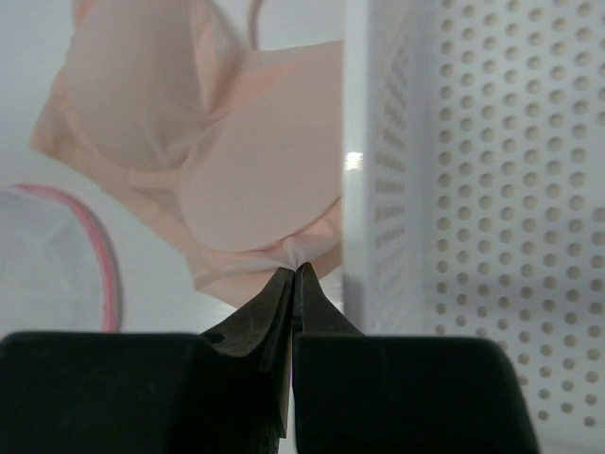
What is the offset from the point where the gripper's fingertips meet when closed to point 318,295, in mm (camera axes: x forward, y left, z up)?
(-44, -8, -2)

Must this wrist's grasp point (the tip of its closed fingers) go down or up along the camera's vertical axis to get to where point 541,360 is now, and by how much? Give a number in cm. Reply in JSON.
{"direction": "down", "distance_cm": 5.5}

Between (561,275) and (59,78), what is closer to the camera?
(561,275)

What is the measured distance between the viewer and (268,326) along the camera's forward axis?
3.29 inches

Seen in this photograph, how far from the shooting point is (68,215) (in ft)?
0.911

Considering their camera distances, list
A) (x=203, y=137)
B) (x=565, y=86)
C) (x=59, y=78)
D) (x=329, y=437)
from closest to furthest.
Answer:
(x=329, y=437)
(x=565, y=86)
(x=203, y=137)
(x=59, y=78)

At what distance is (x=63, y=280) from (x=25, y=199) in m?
0.072

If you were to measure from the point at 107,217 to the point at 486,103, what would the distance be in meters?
0.260

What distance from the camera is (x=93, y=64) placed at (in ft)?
0.780

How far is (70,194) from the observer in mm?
277

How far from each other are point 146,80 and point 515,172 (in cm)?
22.6

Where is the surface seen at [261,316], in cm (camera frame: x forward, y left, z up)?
(9.0, 1.2, -2.2)

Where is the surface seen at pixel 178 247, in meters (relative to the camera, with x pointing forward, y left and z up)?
(0.251, 0.089, -0.015)

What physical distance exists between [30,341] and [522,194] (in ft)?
0.715

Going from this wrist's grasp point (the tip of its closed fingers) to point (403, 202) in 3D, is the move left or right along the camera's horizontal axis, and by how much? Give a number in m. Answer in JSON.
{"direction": "right", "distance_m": 0.056}

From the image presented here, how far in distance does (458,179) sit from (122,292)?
240 millimetres

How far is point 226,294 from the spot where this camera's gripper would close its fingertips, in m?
0.108

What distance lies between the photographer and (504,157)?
200 mm

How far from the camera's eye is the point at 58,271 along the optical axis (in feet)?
0.928

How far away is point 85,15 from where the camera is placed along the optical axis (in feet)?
0.862

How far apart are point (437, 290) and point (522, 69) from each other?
0.127m

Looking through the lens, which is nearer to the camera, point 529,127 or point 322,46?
point 529,127

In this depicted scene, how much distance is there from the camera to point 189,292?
255 millimetres

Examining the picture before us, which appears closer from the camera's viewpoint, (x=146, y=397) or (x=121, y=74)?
(x=146, y=397)

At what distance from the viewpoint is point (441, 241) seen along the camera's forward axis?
0.691ft

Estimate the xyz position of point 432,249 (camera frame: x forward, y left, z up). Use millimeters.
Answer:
(211, -70, -14)

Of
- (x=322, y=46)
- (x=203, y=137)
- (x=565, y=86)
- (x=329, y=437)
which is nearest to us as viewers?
(x=329, y=437)
